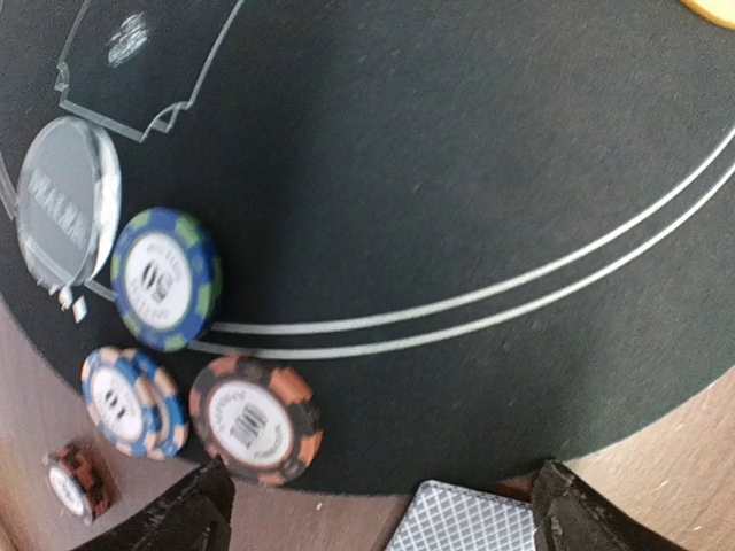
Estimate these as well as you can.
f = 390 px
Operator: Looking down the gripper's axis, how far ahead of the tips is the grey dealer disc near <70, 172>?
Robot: 41 mm
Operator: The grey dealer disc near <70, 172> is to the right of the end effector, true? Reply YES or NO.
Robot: NO
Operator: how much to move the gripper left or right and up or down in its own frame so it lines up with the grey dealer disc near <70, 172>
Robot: left 105 mm and up 81 mm
